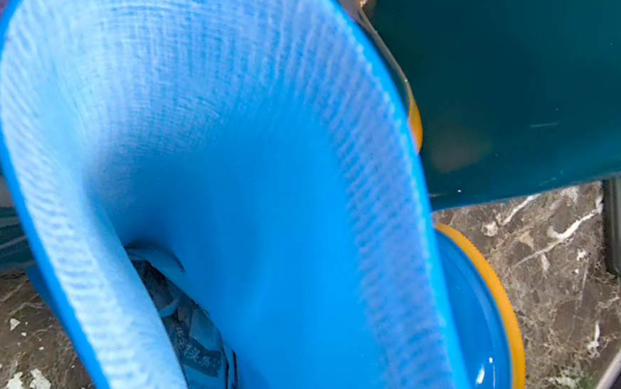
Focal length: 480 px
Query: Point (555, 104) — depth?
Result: About 0.230 m
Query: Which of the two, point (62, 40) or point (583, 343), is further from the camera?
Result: Point (583, 343)
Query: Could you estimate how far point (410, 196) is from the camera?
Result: About 0.092 m
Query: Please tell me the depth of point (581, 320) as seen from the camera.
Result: About 0.472 m
